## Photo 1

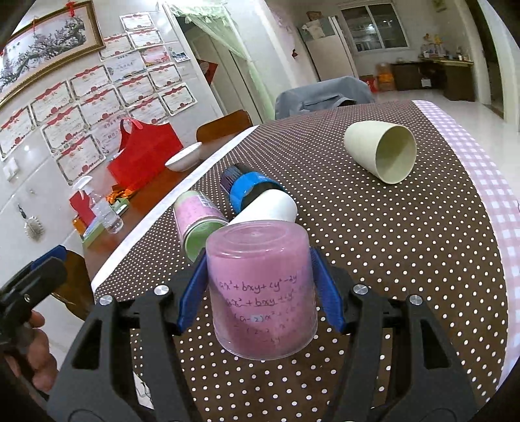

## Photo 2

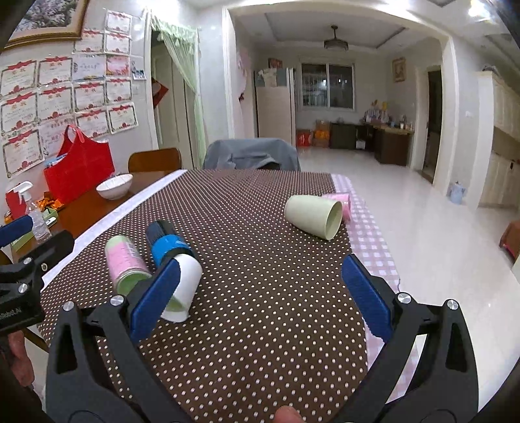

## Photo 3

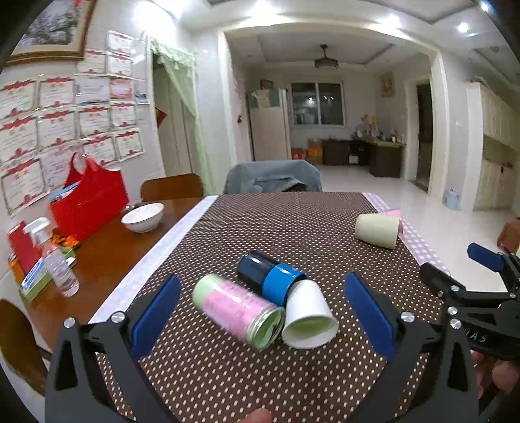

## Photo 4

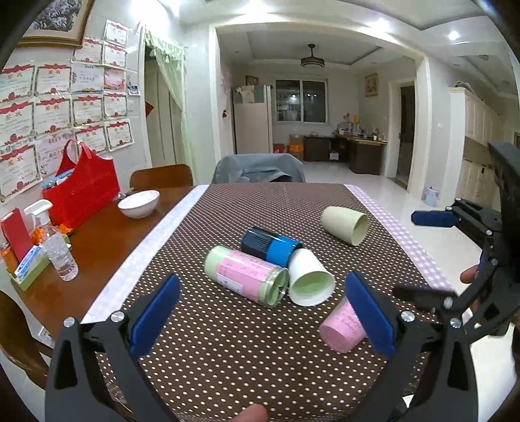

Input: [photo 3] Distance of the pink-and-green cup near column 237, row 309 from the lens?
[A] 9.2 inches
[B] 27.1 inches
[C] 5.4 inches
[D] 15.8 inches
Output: A
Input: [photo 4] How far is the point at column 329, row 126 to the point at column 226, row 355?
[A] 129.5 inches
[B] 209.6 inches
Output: B
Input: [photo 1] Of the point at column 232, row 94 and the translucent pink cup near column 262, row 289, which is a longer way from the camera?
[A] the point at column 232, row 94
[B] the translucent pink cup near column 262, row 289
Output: A
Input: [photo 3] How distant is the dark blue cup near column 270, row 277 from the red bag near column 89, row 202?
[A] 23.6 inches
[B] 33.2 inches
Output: B
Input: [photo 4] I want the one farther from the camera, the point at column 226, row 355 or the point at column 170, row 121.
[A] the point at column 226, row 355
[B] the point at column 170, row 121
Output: B
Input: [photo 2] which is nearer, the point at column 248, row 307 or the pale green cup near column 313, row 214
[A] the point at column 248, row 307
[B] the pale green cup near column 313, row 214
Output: A
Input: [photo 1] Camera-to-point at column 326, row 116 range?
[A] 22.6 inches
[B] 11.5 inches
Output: A
